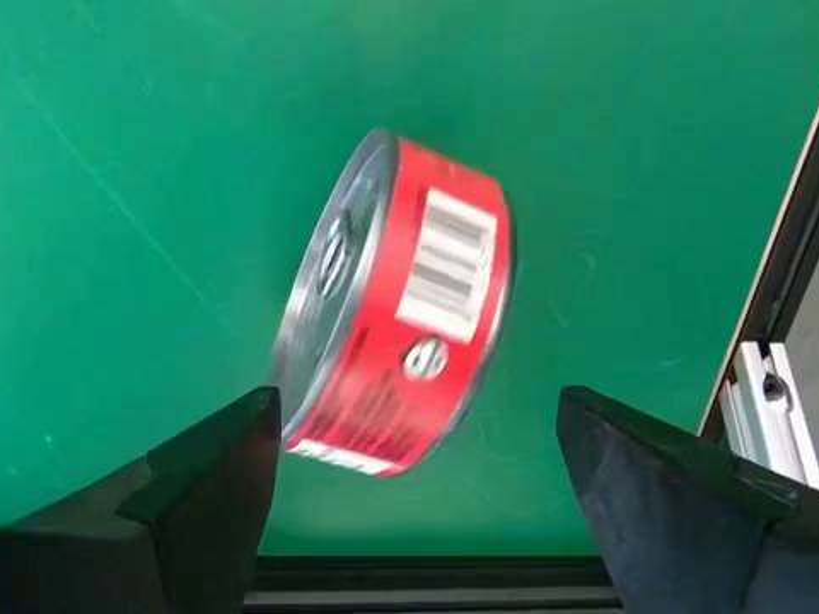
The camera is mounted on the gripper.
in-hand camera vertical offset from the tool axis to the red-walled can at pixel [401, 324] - 1.7 centimeters up
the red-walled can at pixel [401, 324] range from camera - 10.5 centimeters
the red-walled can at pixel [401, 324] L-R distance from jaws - 0.4 centimeters to the left
